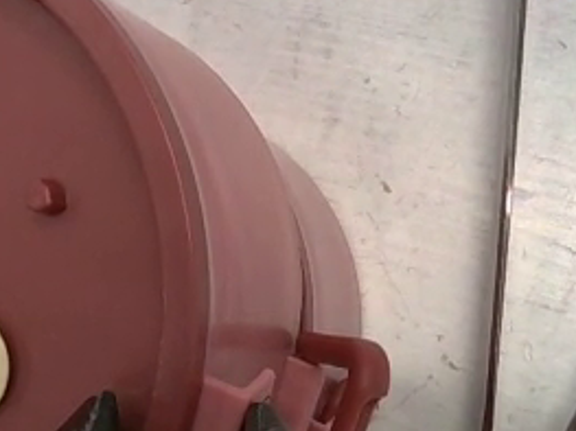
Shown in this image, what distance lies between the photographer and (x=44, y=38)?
0.15 meters

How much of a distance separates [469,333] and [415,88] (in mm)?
77

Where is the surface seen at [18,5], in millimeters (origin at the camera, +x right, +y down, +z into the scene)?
(-49, -38, 156)

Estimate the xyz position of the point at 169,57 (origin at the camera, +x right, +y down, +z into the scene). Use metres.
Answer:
(-0.022, -0.029, 0.162)

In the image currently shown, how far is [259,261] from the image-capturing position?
167 millimetres

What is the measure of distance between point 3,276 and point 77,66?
0.132 ft

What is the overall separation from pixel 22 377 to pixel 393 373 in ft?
0.46

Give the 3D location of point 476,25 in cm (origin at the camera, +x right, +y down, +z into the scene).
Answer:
(5.6, -5.6, 27.2)

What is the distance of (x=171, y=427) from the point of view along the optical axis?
0.442 ft

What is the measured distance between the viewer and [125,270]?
0.15 meters

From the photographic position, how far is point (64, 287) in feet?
0.49

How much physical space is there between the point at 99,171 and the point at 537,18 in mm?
165

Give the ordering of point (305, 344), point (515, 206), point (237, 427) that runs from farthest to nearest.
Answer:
point (515, 206) > point (305, 344) > point (237, 427)

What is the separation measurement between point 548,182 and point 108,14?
0.16 metres

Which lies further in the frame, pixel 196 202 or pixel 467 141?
pixel 467 141

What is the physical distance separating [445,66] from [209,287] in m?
0.16

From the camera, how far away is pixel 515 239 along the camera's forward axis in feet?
0.85

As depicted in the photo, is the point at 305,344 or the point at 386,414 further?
the point at 386,414

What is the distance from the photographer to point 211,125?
0.16 meters

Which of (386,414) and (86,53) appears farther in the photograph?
(386,414)

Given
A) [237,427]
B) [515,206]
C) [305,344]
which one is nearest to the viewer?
[237,427]

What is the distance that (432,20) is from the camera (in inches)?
10.86

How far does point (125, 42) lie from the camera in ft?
0.47
